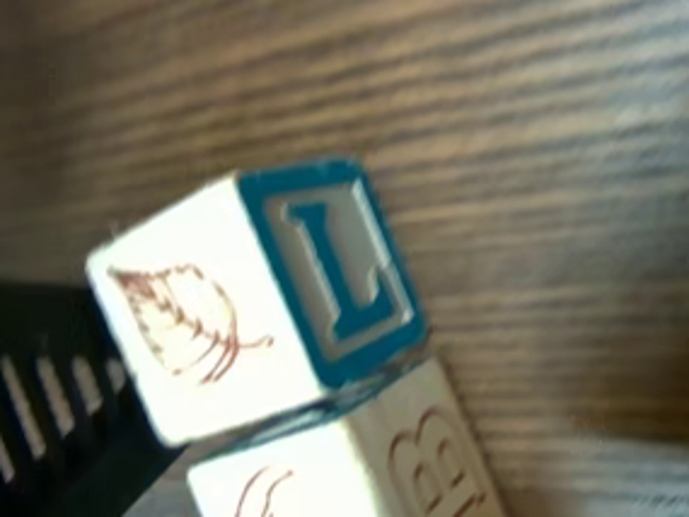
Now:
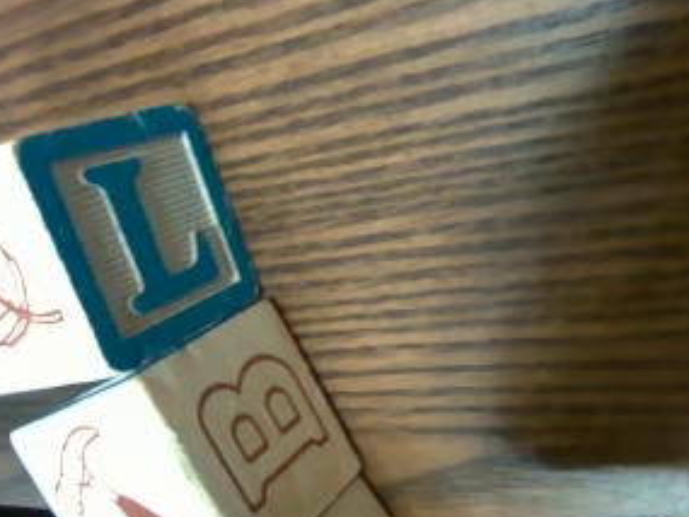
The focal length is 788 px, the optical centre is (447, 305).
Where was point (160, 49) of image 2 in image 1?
[361, 115]
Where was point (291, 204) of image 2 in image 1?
[474, 266]
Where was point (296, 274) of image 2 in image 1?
[469, 334]
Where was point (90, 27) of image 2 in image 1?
[291, 91]
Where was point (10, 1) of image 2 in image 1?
[213, 63]
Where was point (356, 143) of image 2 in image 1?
[551, 213]
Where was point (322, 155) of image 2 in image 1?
[514, 222]
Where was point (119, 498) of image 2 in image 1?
out of view
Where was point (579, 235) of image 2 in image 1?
out of view
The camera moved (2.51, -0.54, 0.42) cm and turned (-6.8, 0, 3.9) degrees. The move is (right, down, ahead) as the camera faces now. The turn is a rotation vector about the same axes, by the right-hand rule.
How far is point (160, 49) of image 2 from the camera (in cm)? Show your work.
Same point in image 1: (361, 115)
Lens distortion: small
With the camera's turn undone = (361, 115) rotated by (6.8, 0, -3.9) degrees = (341, 19)
Parallax in x = 341 - 160 = 181 px
Pixels from centre = 341 - 447 = -106 px
Depth = (focal length × move right - pixels from centre × move ahead) / parallax = (788 × 2.51 - (-106) × 0.42) / 181 = (1977.88 - (-44.52)) / 181 = 2022.4 / 181 = 11.2 cm
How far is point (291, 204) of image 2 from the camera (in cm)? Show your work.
Same point in image 1: (474, 266)
Lens distortion: small
With the camera's turn undone = (474, 266) rotated by (6.8, 0, -3.9) degrees = (468, 170)
Parallax in x = 468 - 291 = 177 px
Pixels from centre = 468 - 447 = 21 px
Depth = (focal length × move right - pixels from centre × move ahead) / parallax = (788 × 2.51 - 21 × 0.42) / 177 = (1977.88 - 8.82) / 177 = 1969.06 / 177 = 11.1 cm
